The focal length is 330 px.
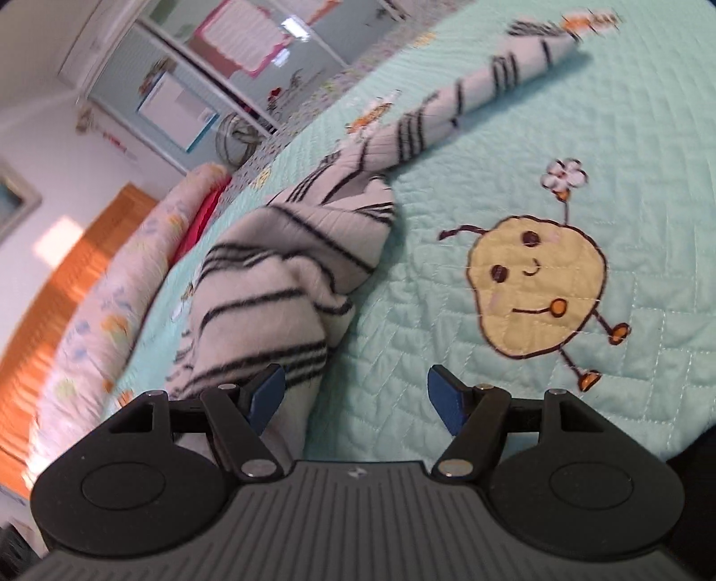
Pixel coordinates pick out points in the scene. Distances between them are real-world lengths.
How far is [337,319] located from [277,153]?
0.967 meters

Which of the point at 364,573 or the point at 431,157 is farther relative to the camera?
the point at 431,157

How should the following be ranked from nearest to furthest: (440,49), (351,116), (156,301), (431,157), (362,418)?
(362,418), (431,157), (440,49), (351,116), (156,301)

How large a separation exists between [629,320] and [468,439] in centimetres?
9.5

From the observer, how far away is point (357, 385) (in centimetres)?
19.3

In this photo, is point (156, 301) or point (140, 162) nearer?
point (156, 301)

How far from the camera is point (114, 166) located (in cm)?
174.9

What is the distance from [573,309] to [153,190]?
2590mm

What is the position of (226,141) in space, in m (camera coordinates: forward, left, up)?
(2.269, 1.044, 1.179)

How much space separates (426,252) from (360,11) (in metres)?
2.448

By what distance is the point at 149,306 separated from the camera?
95.0 cm

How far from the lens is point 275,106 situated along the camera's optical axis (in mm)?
2140

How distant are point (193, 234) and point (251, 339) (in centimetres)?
127.6

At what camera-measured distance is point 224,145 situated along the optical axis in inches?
90.24

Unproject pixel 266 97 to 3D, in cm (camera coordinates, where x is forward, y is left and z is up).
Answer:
(208.0, 69.0, 143.7)

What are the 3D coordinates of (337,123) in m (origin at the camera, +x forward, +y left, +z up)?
(0.627, 0.047, 0.350)

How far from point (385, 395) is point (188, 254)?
1.083 metres

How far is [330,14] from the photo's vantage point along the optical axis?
1706 mm

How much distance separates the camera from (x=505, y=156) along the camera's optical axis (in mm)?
208

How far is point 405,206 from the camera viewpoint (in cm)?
26.5

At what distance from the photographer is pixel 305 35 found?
1.798 metres

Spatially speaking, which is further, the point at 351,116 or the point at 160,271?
the point at 160,271

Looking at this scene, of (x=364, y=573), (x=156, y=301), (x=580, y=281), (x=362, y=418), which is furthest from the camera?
(x=156, y=301)
